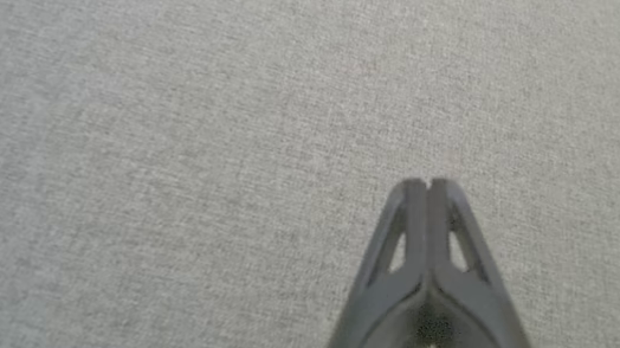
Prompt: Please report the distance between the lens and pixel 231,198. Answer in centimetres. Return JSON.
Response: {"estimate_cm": 19.1}

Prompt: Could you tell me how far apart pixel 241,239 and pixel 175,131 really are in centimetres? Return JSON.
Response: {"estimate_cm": 4.4}

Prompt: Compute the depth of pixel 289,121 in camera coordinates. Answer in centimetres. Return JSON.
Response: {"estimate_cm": 21.2}

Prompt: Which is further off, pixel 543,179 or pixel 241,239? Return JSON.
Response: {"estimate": "pixel 543,179"}

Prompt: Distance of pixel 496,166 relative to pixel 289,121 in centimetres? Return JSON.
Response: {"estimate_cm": 8.1}

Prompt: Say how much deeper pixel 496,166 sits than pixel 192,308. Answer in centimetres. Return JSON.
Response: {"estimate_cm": 4.6}

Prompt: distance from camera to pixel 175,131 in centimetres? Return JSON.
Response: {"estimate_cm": 20.2}

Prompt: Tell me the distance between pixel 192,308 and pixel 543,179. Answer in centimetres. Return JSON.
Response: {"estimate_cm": 13.7}

